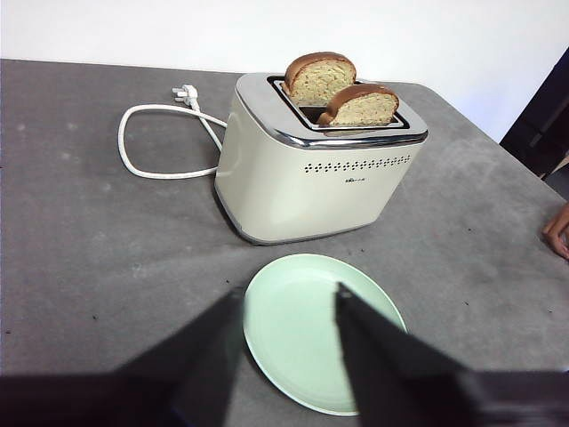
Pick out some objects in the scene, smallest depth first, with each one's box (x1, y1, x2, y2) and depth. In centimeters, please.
white toaster: [215, 73, 428, 245]; 44.6 cm
light green plate: [244, 254, 406, 415]; 45.8 cm
bread slice: [317, 84, 399, 126]; 45.9 cm
bread slice: [282, 52, 356, 106]; 49.3 cm

